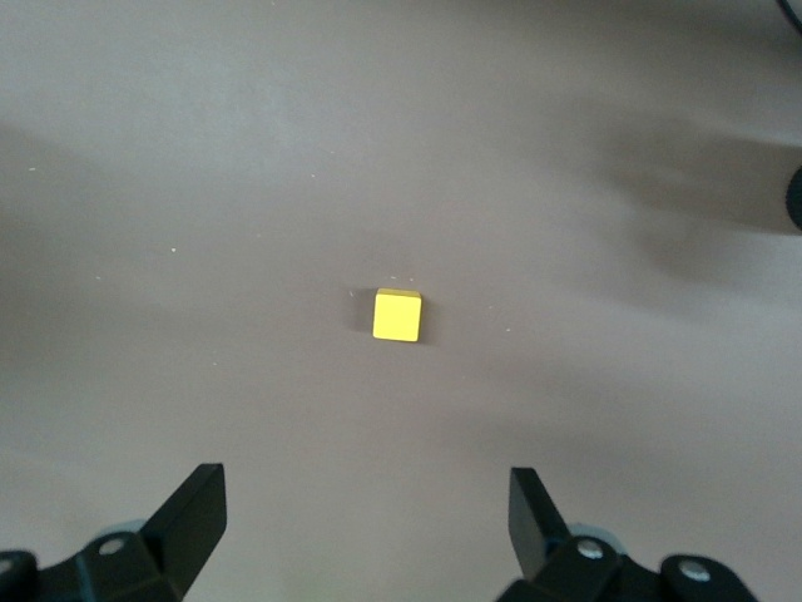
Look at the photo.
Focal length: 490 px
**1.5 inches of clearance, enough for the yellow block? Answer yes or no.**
No

